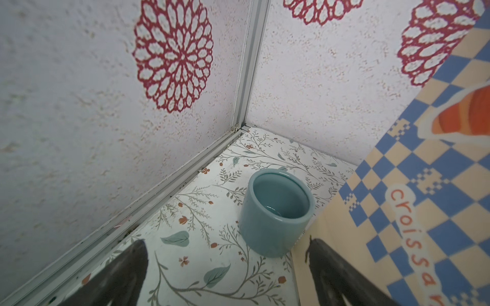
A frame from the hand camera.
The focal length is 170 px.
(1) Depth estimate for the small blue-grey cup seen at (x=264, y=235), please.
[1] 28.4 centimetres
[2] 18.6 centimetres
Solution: 2
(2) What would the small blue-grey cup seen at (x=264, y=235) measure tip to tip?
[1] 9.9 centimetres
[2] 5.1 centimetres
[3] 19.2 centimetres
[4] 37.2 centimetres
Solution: 1
